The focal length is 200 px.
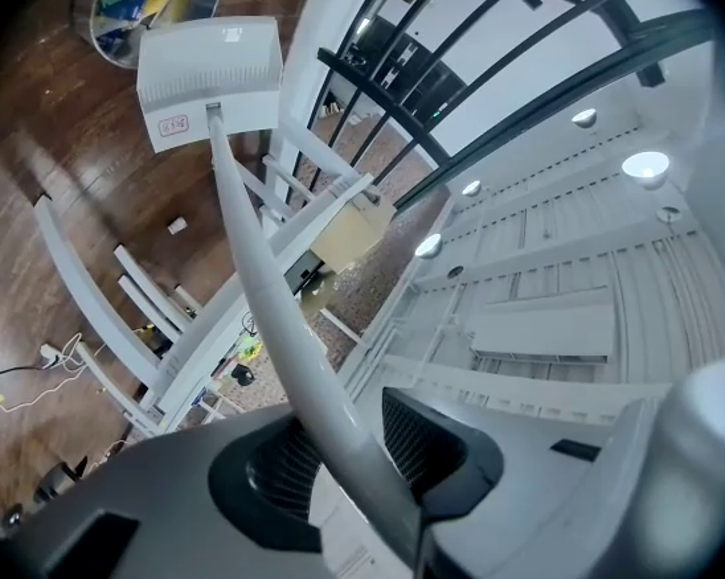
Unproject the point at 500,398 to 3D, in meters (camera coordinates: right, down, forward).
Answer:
(1.490, 1.174, 1.754)

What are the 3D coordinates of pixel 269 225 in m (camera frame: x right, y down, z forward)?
(-1.112, -0.771, 2.201)

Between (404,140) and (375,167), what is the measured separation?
1.762 metres

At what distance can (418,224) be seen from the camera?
5.372 m

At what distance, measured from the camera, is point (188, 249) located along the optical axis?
112.7cm

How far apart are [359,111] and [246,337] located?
6042 mm

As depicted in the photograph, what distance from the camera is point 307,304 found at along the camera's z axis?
78.6 centimetres

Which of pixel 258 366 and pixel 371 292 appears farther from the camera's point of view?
pixel 371 292

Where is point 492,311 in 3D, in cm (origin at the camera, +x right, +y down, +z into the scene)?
(167.6, 28.0, 231.4)

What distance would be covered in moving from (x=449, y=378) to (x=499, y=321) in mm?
929

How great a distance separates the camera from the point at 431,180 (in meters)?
0.908

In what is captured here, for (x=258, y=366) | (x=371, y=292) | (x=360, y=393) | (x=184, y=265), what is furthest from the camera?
(x=371, y=292)

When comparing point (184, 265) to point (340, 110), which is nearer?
point (184, 265)

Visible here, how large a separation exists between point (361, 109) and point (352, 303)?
17.135 feet

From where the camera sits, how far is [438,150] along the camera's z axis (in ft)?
2.491

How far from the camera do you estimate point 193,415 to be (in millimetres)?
2429

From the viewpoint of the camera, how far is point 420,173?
5.591 m

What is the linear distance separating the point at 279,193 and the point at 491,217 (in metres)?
4.635

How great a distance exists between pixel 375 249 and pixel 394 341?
2162 mm

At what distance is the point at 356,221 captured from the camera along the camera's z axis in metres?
0.540

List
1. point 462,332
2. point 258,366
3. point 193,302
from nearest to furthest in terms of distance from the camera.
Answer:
1. point 193,302
2. point 462,332
3. point 258,366

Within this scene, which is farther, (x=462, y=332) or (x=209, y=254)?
(x=462, y=332)

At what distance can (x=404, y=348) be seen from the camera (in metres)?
3.738
